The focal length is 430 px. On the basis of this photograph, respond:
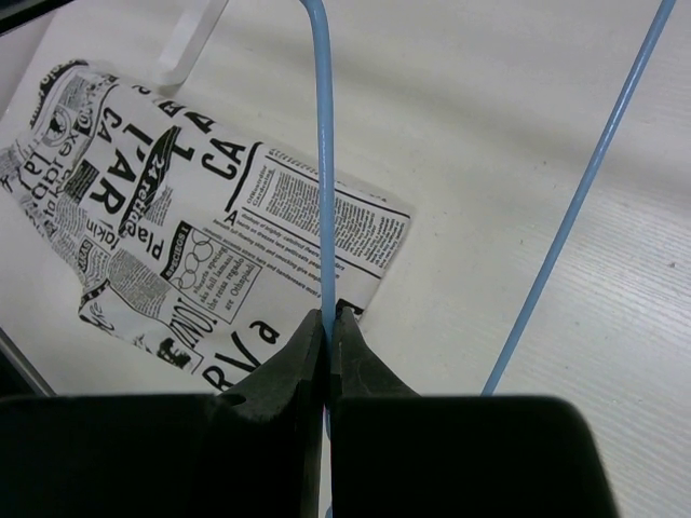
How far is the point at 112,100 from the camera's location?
1.500ft

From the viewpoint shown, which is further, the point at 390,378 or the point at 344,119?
the point at 344,119

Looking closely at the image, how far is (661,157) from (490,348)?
0.535 feet

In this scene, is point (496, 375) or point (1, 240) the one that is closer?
point (496, 375)

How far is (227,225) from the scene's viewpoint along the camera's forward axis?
37.7cm

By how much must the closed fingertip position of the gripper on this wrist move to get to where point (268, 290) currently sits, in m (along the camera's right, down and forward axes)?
(-0.060, 0.004, 0.204)

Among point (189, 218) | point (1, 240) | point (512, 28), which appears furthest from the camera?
point (1, 240)

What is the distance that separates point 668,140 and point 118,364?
0.50 m

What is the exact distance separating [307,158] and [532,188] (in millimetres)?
188

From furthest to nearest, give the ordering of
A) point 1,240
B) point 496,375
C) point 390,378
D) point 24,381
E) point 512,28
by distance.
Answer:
point 1,240
point 24,381
point 512,28
point 496,375
point 390,378

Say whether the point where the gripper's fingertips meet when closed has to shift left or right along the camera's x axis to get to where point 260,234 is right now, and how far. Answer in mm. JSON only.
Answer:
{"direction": "left", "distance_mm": 69}

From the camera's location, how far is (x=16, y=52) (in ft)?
2.01

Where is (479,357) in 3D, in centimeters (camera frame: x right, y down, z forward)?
(9.0, 6.5, 29.0)

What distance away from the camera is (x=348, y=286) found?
1.072 feet

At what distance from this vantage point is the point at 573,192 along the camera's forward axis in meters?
0.28

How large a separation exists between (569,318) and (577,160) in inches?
4.25

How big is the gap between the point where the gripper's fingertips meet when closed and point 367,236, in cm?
18.4

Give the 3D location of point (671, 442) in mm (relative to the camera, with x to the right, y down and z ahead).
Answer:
(184, 103, 240)

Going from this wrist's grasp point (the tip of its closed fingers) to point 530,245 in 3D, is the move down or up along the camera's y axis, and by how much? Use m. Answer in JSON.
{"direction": "up", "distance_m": 0.031}

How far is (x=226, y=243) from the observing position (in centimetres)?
37.4

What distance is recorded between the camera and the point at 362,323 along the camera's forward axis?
1.079ft

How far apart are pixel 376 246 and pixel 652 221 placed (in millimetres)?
180

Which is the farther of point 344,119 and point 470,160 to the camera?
point 344,119

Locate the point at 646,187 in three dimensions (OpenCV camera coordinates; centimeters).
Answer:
(19.0, -4.8, 26.9)

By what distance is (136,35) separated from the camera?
521 millimetres

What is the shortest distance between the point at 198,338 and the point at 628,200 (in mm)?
343

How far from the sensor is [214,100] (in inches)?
17.39
